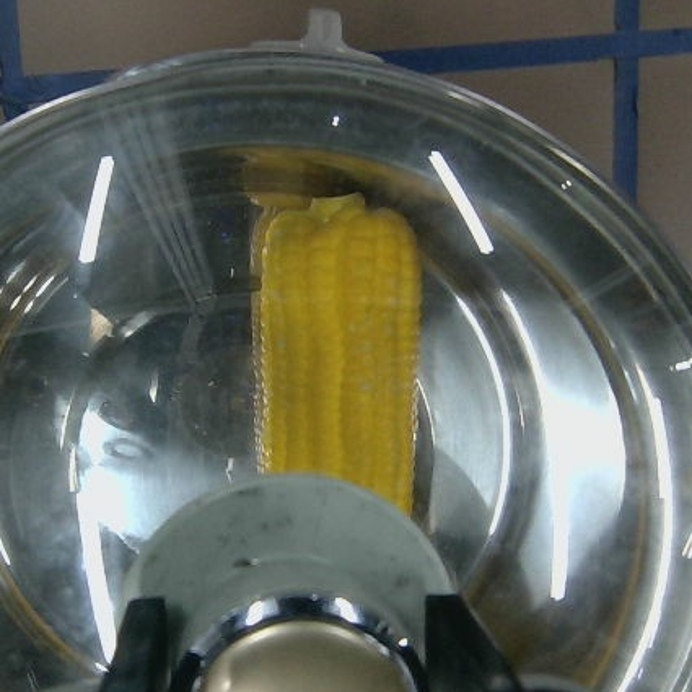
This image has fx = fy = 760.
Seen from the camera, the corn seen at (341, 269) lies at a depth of 205 mm.
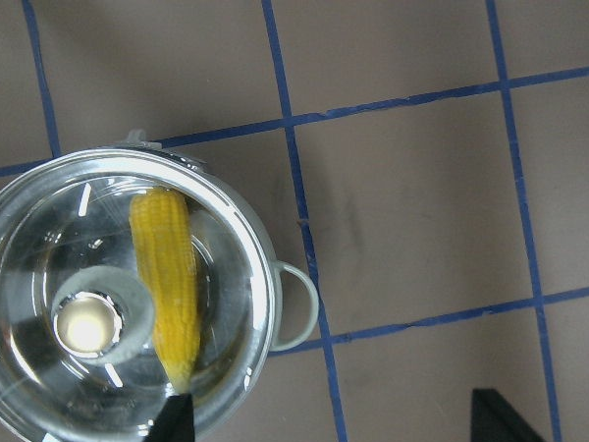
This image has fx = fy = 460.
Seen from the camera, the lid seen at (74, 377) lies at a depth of 395 mm.
